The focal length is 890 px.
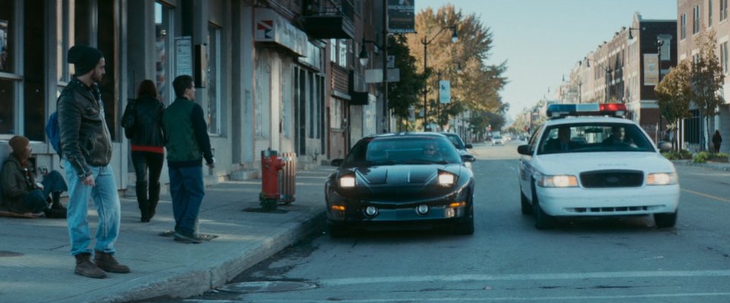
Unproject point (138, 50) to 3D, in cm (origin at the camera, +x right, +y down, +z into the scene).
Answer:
(-399, -178, 1566)

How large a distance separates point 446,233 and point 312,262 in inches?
108

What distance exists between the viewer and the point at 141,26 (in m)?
15.6

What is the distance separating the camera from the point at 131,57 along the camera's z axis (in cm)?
1569

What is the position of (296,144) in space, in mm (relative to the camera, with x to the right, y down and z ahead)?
(-2271, -226, 29375)

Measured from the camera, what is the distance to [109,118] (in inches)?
580

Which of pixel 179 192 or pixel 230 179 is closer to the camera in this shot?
pixel 179 192

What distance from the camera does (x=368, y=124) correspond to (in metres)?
48.1

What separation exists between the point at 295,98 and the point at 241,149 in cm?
730

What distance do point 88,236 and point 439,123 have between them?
65456mm

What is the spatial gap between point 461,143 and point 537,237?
41.8 ft

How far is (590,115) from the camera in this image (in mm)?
17266

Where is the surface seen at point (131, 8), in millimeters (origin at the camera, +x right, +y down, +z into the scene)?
(-4108, -2520, 15688)

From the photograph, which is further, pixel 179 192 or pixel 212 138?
pixel 212 138

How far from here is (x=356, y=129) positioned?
145ft

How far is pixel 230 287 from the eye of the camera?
7875mm

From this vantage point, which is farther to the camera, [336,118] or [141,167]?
[336,118]

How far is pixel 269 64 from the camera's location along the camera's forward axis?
82.1ft

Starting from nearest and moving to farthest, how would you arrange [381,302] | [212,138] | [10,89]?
1. [381,302]
2. [10,89]
3. [212,138]

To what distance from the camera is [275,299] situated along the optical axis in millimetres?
7137

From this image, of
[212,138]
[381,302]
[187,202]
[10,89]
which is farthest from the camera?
[212,138]

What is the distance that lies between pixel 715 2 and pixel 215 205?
4478 cm

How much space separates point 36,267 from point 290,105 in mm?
20689
